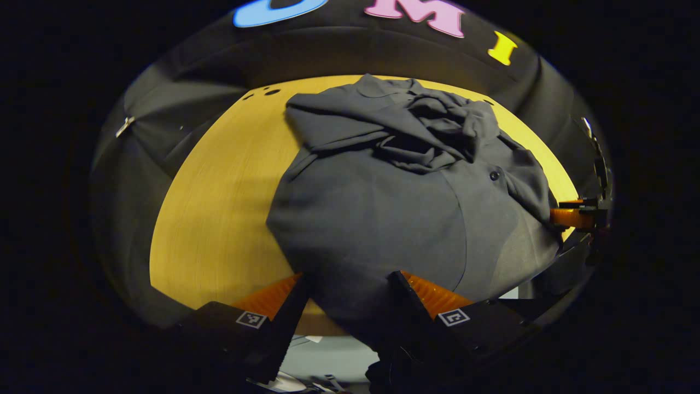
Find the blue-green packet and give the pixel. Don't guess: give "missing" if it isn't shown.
missing
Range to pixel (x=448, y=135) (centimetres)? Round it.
about 18 cm
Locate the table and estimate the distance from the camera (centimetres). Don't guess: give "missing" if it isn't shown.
(x=219, y=219), 17 cm
